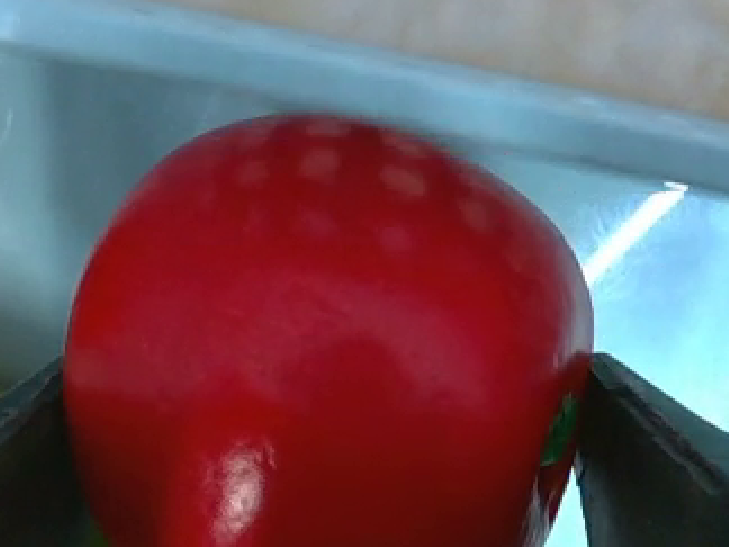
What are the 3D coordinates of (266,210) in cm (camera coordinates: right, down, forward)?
(-1.2, -0.8, 11.0)

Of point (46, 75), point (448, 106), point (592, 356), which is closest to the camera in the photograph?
point (448, 106)

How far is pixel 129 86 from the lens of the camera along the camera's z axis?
168 millimetres

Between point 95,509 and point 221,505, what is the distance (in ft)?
0.08

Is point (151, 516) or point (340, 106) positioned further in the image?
point (151, 516)

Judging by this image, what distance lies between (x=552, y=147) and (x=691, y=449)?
4.0cm

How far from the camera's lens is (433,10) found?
0.530 ft

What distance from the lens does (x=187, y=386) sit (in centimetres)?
10.7

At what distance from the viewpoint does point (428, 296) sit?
0.354 feet

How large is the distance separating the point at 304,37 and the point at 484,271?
0.07 m

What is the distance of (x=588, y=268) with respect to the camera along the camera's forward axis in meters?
0.18

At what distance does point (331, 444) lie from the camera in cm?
10.6

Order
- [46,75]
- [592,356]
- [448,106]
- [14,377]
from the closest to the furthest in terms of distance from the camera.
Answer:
[448,106] < [592,356] < [46,75] < [14,377]

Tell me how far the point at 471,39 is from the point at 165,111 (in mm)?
60

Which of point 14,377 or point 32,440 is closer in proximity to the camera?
point 32,440

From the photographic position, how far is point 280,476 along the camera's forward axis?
0.351 feet

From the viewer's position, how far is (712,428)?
0.11m

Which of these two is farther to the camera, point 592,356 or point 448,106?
point 592,356

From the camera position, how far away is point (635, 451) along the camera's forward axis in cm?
11.8

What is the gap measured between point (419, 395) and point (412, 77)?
0.04 metres

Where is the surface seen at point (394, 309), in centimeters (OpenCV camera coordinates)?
(0.4, 0.4, 10.7)

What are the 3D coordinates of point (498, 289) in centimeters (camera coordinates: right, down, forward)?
(1.7, 0.2, 11.2)
